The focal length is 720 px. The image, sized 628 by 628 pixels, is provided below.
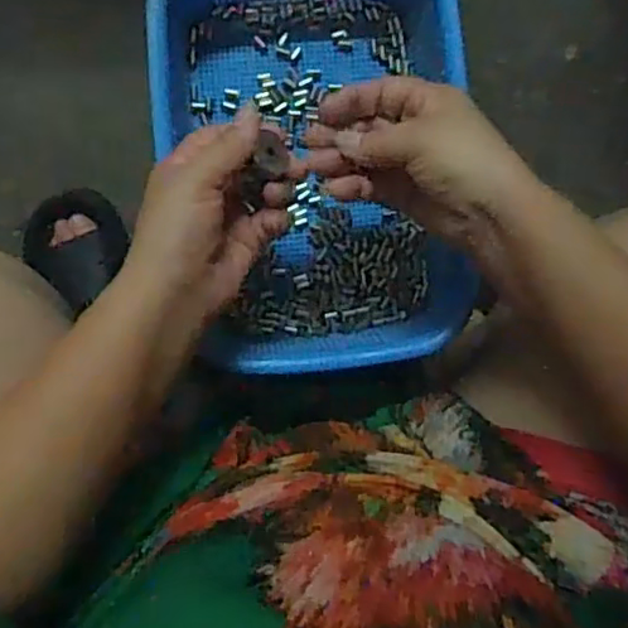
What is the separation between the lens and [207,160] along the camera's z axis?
0.396m

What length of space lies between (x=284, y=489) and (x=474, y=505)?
0.123 metres

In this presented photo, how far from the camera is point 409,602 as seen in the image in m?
0.330

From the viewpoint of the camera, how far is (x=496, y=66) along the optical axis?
0.878 metres

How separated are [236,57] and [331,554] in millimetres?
359

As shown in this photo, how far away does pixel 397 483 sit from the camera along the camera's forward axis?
18.02 inches

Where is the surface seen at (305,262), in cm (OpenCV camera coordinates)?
(-0.6, -3.9, 55.0)

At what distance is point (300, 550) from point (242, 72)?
34.4 cm

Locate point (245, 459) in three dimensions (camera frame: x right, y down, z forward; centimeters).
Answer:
(-4.9, 10.4, 51.4)

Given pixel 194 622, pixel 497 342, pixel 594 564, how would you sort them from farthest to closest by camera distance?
1. pixel 497 342
2. pixel 594 564
3. pixel 194 622

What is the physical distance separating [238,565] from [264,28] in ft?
1.242

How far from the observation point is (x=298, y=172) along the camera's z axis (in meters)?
0.430

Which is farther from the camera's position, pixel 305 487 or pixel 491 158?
pixel 305 487

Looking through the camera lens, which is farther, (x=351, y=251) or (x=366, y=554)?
(x=351, y=251)

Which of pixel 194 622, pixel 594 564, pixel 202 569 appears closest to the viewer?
pixel 194 622

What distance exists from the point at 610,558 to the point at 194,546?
0.248 meters

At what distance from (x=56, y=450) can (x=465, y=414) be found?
27.7 centimetres

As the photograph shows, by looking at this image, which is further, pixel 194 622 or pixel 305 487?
pixel 305 487

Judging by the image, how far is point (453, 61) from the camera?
490 mm

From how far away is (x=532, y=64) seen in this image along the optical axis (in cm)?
84.0

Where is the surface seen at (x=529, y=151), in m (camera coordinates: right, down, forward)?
(0.260, -0.196, 0.869)

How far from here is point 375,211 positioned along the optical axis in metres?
0.552

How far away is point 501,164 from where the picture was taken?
1.280 feet
